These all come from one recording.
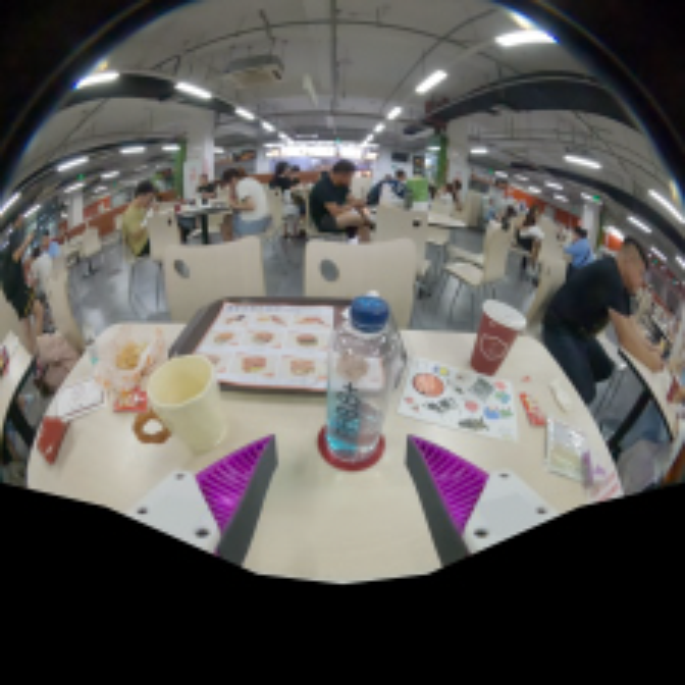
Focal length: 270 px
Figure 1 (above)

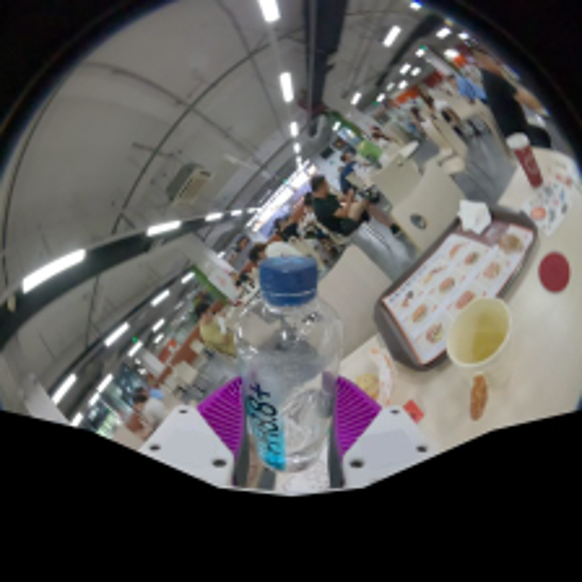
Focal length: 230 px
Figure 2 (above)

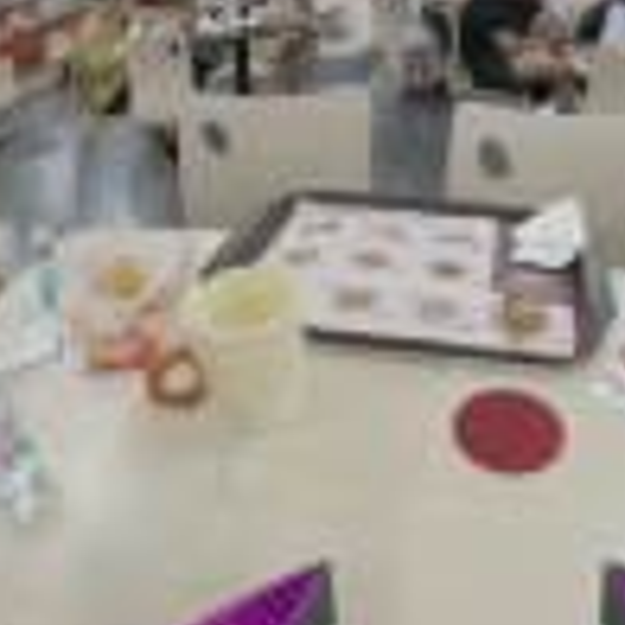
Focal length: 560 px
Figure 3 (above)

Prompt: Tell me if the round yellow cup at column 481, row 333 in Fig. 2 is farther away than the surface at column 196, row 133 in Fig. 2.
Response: No

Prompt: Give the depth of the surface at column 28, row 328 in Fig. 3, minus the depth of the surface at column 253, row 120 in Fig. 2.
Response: -3429 mm

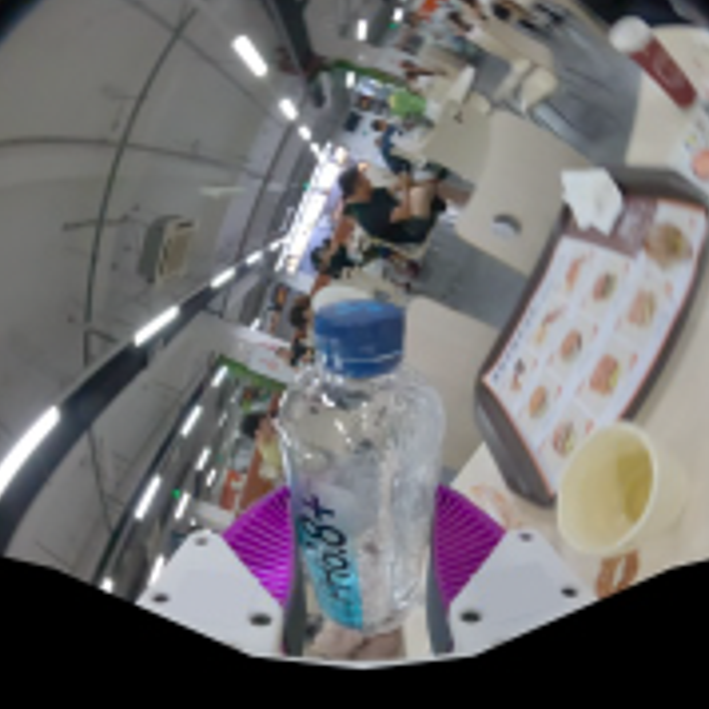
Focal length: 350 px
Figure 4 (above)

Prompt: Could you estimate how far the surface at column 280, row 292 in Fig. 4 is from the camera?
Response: Approximately 6591 mm

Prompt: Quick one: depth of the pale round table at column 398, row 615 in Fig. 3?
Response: Approximately 309 mm

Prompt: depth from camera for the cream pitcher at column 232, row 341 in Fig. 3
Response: Approximately 387 mm

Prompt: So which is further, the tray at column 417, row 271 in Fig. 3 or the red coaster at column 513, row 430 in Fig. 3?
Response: The tray

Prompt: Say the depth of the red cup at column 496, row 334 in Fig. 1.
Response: Approximately 410 mm

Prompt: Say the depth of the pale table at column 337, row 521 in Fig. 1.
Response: Approximately 249 mm

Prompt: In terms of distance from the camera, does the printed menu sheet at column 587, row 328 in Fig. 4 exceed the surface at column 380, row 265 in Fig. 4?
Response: No

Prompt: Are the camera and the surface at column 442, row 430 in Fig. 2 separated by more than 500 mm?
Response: No

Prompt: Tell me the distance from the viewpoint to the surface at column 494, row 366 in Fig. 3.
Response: Approximately 483 mm

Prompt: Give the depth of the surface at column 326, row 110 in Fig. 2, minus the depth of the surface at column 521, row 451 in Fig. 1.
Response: 4742 mm

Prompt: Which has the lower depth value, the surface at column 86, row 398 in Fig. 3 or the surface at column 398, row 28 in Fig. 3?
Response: The surface at column 86, row 398 in Fig. 3

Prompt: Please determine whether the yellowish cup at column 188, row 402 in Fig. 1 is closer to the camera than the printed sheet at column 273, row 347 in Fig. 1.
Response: Yes

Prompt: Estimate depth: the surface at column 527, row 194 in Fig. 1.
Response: Approximately 4804 mm

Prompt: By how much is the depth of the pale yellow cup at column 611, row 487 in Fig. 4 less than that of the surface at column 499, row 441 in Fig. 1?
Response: 124 mm

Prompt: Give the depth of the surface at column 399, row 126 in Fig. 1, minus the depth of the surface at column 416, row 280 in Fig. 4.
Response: 1290 mm

